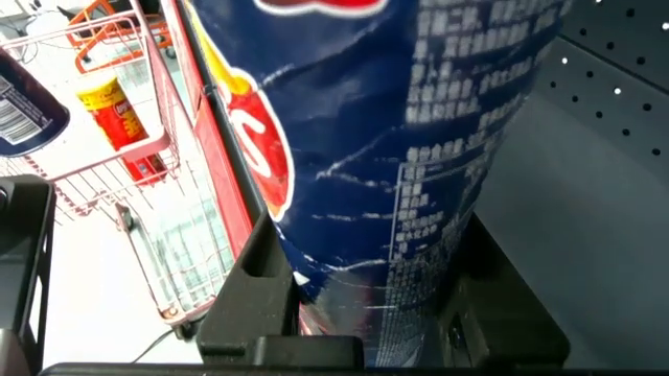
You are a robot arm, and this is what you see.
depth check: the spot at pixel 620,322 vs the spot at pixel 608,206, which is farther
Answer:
spot at pixel 608,206
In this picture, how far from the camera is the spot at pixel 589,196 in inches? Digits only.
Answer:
9
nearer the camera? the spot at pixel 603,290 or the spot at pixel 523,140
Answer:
spot at pixel 603,290
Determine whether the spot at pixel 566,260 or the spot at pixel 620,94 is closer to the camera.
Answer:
spot at pixel 566,260
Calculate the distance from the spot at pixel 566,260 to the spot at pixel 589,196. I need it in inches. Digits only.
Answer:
2
